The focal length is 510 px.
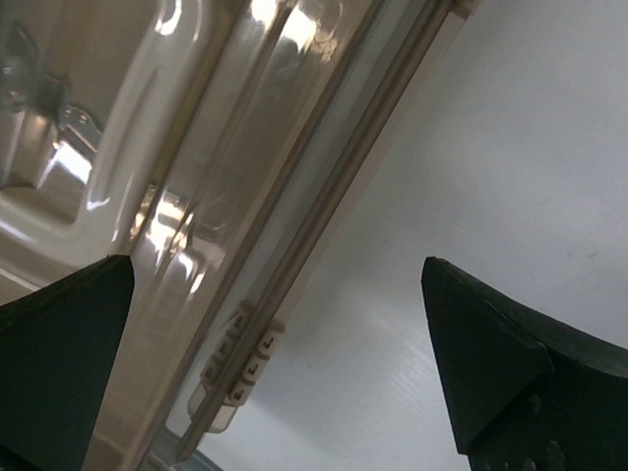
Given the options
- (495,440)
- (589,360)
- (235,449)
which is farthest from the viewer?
(235,449)

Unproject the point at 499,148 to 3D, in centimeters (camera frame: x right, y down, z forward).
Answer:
(12.2, -5.8, 33.8)

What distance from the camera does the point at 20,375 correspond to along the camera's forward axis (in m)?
0.091

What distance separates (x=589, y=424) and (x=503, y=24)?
309 mm

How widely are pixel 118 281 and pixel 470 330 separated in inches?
3.61

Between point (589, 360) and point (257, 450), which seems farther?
point (257, 450)

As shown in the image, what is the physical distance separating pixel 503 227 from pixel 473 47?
121mm

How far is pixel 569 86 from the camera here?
0.320 metres

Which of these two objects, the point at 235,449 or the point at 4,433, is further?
the point at 235,449

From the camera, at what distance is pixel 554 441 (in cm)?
7.7

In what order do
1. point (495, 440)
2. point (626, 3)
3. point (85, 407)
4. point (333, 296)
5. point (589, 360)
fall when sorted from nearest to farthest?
1. point (589, 360)
2. point (495, 440)
3. point (85, 407)
4. point (626, 3)
5. point (333, 296)

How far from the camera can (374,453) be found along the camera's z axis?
419 millimetres

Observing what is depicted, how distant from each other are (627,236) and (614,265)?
21 millimetres

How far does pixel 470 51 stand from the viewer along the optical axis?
327 mm

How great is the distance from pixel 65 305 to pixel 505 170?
0.300 m

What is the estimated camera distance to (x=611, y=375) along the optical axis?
6.9 cm

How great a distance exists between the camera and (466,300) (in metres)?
0.113

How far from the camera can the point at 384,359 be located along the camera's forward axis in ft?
1.298

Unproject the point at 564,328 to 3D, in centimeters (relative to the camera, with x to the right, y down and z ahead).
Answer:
(4.6, 1.7, 9.7)

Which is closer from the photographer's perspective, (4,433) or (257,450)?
(4,433)

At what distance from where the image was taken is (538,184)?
0.339 m

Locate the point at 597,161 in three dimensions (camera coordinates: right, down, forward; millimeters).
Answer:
(180, -48, 328)

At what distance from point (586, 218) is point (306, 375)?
0.765 feet
